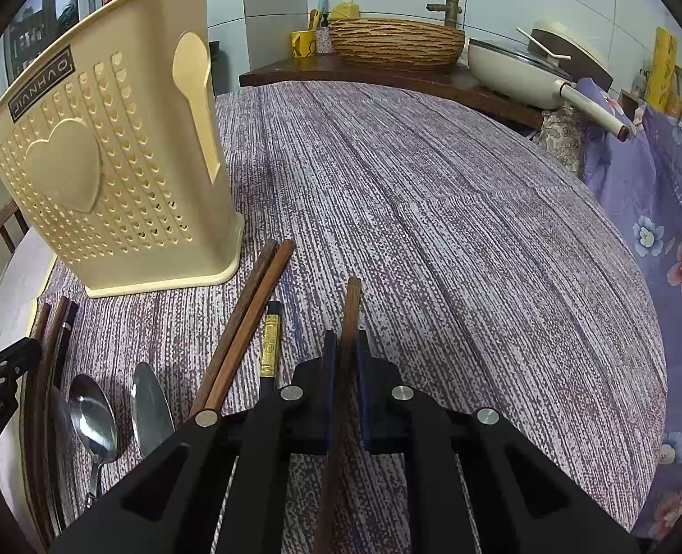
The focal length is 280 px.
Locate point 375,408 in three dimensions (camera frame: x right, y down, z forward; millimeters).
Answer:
(10, 40, 77)

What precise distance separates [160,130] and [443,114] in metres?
0.376

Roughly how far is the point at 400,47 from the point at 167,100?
63.5cm

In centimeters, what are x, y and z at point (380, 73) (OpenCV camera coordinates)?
(8.9, -46.7, 50.7)

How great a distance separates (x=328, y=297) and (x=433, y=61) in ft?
2.235

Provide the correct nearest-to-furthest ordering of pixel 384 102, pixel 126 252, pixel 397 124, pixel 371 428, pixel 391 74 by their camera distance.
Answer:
1. pixel 371 428
2. pixel 126 252
3. pixel 397 124
4. pixel 384 102
5. pixel 391 74

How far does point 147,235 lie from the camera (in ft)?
0.381

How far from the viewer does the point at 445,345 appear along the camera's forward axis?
0.424 ft

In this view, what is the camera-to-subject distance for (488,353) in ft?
0.409

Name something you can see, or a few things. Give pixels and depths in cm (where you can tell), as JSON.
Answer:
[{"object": "gold band", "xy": [271, 338]}, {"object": "purple streaked cloth", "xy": [456, 213], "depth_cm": 19.1}]

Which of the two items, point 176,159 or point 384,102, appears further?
point 384,102

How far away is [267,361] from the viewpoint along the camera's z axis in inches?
4.80

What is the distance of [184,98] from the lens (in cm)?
7.9

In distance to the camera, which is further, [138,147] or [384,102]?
[384,102]

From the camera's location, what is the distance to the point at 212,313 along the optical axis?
0.140 m

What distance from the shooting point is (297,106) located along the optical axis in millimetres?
330

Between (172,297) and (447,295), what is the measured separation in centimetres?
16.1

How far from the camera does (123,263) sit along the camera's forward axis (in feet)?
0.419
